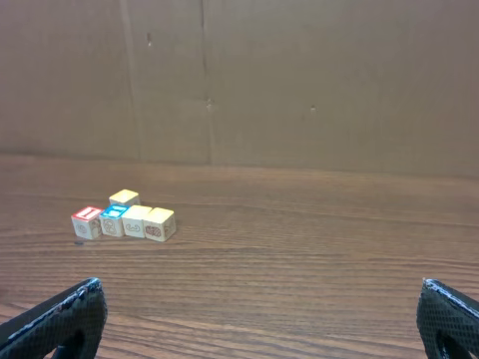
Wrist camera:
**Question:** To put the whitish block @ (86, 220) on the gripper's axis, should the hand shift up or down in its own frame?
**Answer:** It's down.

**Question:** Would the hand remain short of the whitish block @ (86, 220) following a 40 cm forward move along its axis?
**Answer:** No

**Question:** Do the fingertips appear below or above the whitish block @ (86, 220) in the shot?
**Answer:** In the shot, the fingertips are below the whitish block @ (86, 220).

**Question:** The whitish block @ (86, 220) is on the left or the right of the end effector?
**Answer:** For the whitish block @ (86, 220), it's left.

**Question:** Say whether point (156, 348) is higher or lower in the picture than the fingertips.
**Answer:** In the picture, point (156, 348) appears lower than the fingertips.

